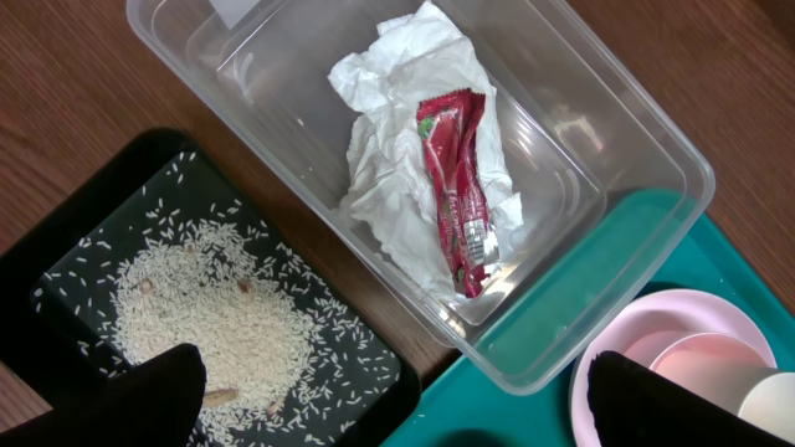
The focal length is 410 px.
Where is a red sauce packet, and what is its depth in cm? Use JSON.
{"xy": [449, 113], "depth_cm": 27.1}
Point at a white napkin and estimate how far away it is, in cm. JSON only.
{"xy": [417, 63], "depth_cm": 29.1}
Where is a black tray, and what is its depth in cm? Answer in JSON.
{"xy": [106, 209], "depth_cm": 30.1}
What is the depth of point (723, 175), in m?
0.364
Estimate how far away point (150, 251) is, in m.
0.305
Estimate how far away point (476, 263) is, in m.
0.276
